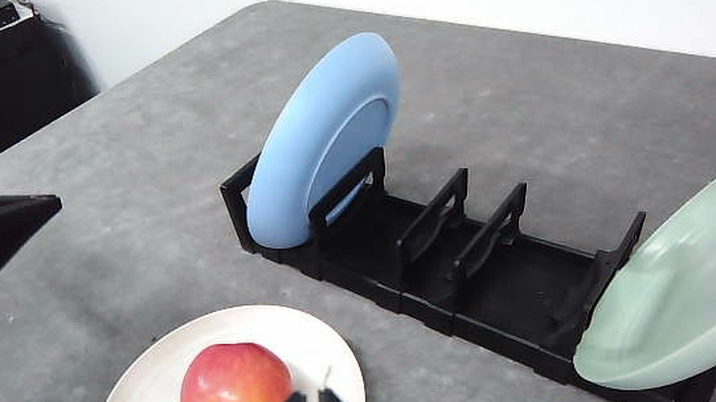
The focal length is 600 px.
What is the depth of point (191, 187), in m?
0.70
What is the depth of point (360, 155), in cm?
52.1
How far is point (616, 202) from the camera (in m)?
0.54
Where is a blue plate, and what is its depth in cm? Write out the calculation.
Pixel: (339, 114)
Opposite edges: (250, 229), (390, 52)
Size in pixels = sqrt((390 - 250)^2 + (229 - 52)^2) = 226 px
Actual size: about 18.0 cm
Distance from the camera = focal length * actual size / size in pixels = 600 * 18.0 / 226 = 47.8 cm
